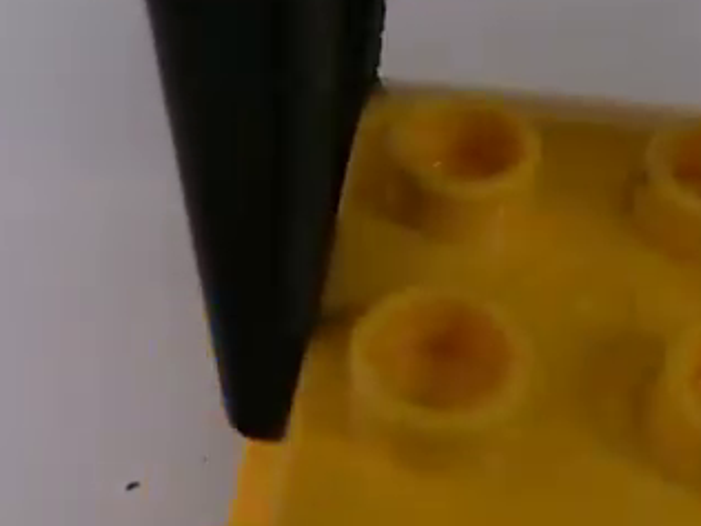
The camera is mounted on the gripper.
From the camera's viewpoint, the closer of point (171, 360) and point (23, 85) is point (171, 360).
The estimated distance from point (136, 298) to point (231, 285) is 8.7 centimeters.
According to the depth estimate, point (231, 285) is 5.2 centimeters from the camera.
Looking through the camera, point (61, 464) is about 12.0 centimeters away.
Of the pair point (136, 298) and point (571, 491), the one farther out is point (136, 298).
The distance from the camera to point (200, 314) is 13.2 centimeters.
